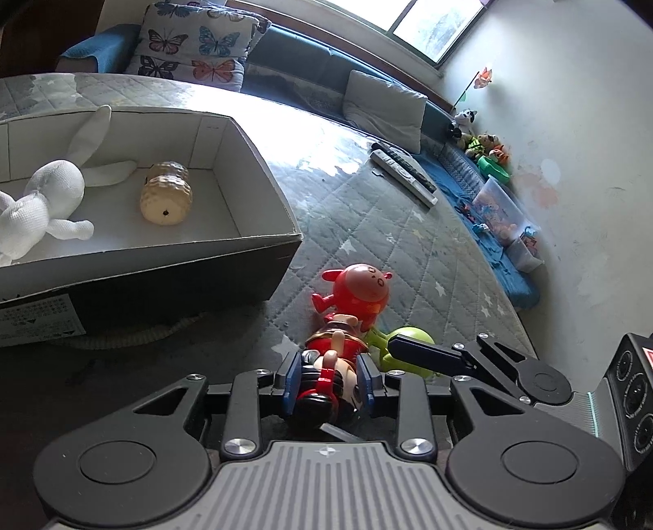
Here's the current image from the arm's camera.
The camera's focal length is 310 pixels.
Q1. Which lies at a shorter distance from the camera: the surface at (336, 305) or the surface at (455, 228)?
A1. The surface at (336, 305)

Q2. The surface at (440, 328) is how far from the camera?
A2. ~34.0 cm

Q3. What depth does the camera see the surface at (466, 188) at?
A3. ~189.7 cm

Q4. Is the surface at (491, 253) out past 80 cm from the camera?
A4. Yep

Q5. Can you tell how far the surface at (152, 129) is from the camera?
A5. ~23.0 cm

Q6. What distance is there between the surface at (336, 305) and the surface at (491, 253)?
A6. ~152.0 cm

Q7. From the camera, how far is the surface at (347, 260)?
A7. ~32.7 cm

